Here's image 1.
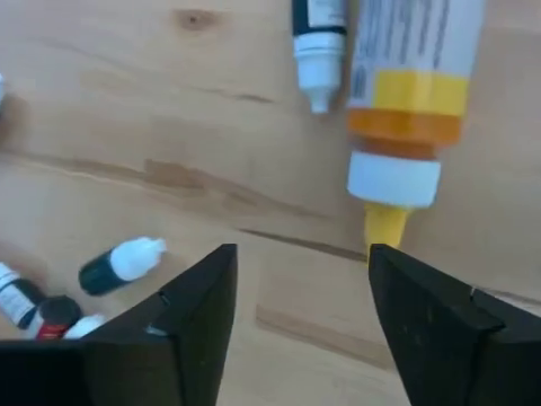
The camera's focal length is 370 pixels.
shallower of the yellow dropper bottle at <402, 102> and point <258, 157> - the yellow dropper bottle at <402, 102>
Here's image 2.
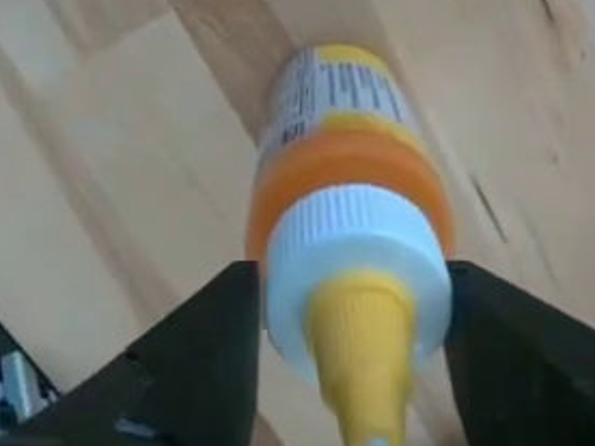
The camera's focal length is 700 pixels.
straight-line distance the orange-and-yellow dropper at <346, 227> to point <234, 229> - 109 mm
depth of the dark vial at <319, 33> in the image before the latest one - 119 mm
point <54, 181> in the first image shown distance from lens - 197 mm
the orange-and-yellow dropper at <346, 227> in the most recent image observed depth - 96 mm
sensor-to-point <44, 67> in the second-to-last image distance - 184 mm
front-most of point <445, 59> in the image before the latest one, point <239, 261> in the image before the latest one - point <445, 59> in the image before the latest one
